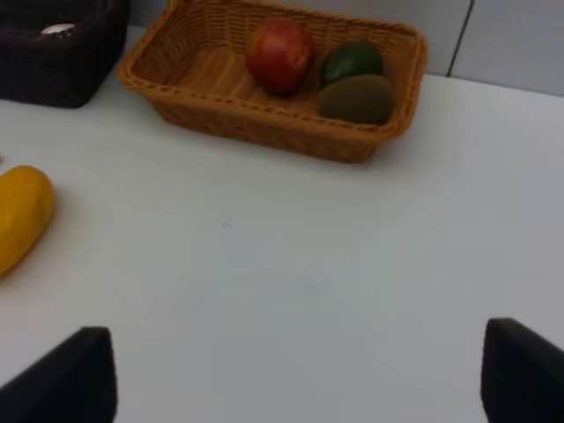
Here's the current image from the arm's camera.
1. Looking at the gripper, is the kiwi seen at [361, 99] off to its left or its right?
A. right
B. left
A
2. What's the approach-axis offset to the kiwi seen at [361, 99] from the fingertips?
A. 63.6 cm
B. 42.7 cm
B
